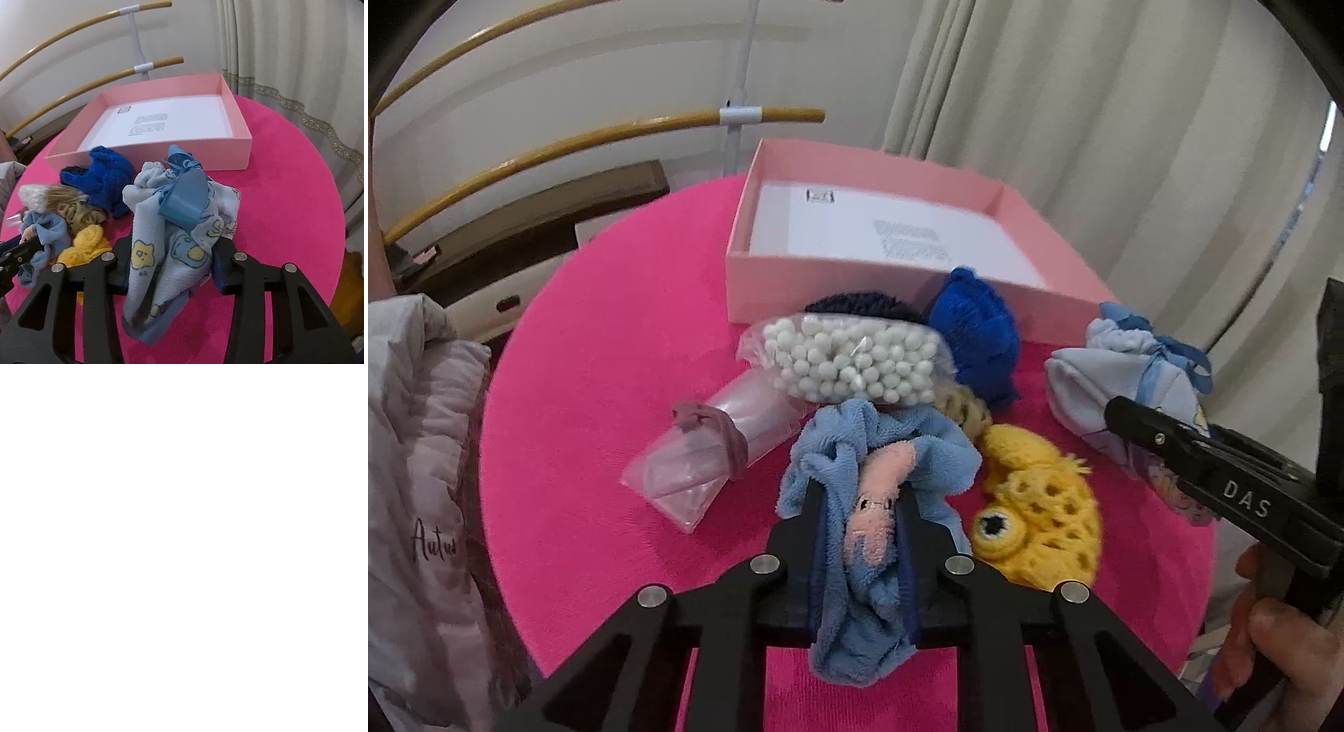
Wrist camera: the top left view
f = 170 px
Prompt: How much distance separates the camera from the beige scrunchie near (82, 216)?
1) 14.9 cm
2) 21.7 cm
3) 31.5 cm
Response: 1)

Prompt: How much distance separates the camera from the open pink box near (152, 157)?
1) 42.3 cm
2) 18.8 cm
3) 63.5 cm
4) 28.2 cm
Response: 2)

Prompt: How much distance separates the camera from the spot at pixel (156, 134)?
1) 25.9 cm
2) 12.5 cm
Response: 1)

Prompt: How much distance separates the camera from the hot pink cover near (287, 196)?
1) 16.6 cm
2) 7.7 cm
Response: 1)

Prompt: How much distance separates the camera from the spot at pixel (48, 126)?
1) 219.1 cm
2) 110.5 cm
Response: 2)

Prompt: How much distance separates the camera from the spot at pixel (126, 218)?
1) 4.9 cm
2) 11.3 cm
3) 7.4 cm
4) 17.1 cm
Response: 4)

